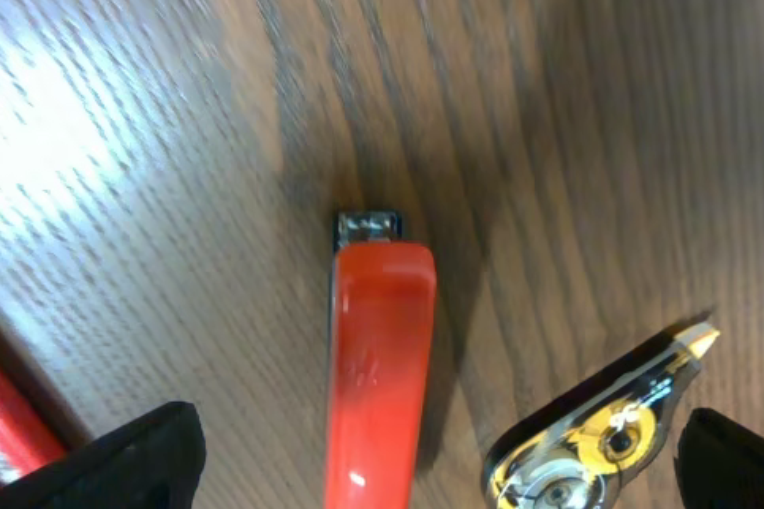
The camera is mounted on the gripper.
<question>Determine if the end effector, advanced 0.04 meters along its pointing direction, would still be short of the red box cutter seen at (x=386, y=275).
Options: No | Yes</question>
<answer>No</answer>
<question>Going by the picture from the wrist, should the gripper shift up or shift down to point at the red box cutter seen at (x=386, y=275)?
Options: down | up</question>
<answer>up</answer>
